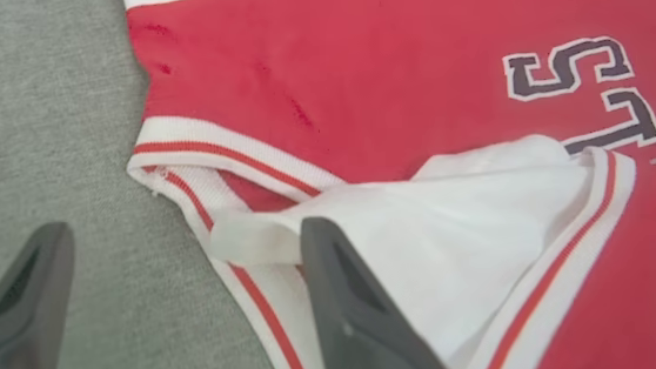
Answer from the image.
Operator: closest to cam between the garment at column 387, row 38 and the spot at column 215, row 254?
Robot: the spot at column 215, row 254
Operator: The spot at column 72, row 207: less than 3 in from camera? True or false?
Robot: false
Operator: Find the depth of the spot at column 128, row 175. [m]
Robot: 0.193 m
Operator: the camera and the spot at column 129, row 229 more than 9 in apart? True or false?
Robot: false
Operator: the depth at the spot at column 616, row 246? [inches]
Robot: 8.9 in
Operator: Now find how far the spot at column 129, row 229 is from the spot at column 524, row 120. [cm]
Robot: 16.3 cm
